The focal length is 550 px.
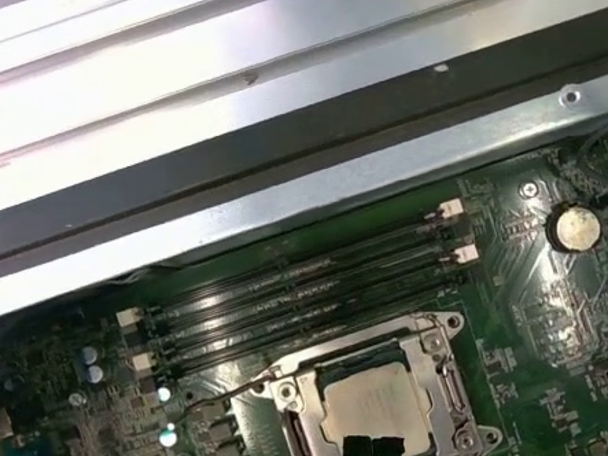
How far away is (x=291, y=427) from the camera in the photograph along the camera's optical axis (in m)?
0.244

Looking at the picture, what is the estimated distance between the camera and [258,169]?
0.337 ft

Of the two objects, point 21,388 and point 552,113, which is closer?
point 552,113

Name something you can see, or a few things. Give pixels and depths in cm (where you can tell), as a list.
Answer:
- thin wire locking lever (229,393)
- cpu cover (450,392): 23.7 cm

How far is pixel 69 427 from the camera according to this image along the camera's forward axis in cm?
25.4

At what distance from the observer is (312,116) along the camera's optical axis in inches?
4.00

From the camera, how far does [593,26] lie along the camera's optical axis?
99 millimetres

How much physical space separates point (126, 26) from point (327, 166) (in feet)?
0.744

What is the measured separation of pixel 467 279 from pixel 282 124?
16.9cm

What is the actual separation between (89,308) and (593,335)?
23.3cm

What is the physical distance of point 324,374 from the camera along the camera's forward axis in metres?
0.243

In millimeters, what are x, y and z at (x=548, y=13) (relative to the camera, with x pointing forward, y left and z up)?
(272, -124, 109)

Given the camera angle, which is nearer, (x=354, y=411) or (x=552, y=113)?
(x=552, y=113)

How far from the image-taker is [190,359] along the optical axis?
250 millimetres

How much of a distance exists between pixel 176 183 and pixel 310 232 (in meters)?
0.150

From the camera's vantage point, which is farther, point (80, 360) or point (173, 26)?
point (173, 26)

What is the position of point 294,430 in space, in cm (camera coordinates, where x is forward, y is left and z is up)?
(24.4, 0.4, -9.2)

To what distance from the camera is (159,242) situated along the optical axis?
104mm
